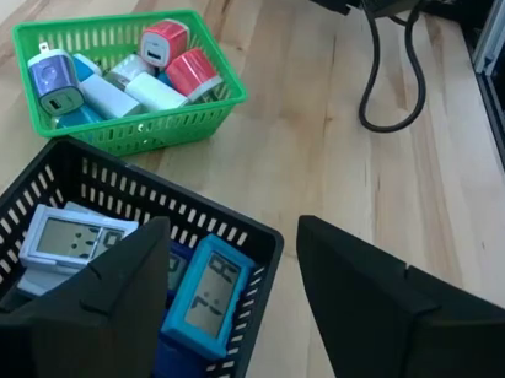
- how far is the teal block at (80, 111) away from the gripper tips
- ~21.2 centimeters
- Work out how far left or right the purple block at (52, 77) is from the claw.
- Left by 11.0 centimeters
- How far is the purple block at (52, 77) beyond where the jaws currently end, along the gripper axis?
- ~17.1 centimeters
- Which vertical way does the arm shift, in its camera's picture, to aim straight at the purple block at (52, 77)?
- Up
